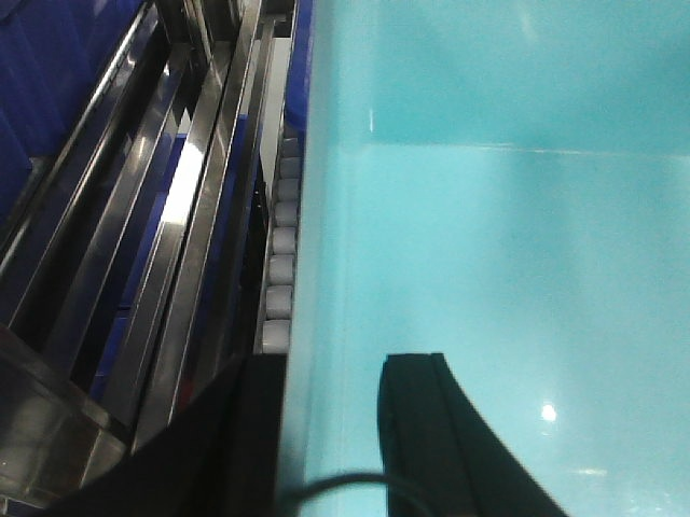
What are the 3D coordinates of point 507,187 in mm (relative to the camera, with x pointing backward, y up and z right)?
(-216, 19, 71)

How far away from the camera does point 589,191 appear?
215mm

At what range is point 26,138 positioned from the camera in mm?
541

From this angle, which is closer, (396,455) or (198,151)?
(396,455)

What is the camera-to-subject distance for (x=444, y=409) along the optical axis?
0.092 m

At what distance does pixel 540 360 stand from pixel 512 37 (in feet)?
0.456

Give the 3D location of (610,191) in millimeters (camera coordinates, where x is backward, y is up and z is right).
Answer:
(-215, 18, 111)

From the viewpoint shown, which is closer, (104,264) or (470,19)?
(470,19)

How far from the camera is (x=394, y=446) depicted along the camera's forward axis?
85 millimetres

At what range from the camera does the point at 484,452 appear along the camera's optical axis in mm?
80

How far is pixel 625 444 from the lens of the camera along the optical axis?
19.4 centimetres

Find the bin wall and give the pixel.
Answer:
(323, 269)

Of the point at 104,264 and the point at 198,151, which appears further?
the point at 198,151

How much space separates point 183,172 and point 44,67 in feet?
0.566

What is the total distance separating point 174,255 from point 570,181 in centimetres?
38.9

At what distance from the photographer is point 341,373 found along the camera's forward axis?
0.240 meters

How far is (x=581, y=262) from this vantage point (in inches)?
8.07

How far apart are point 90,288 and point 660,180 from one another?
44.3 centimetres
